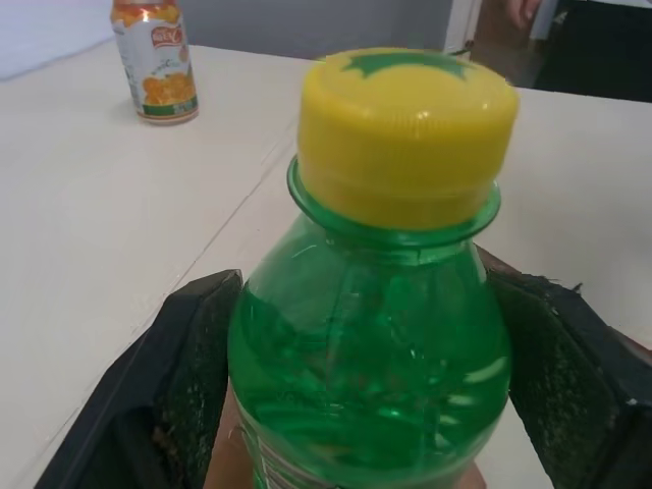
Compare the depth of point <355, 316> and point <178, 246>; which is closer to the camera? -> Point <355, 316>, I think.
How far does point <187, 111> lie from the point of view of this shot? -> The depth is 42.7 cm.
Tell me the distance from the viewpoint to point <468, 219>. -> Estimated at 6.3 cm.
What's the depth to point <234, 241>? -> 28.6 cm, roughly.
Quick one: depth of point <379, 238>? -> Roughly 6.3 cm.
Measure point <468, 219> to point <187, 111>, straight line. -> I get 42.5 cm.
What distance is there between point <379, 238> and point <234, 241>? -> Estimated: 23.5 cm.
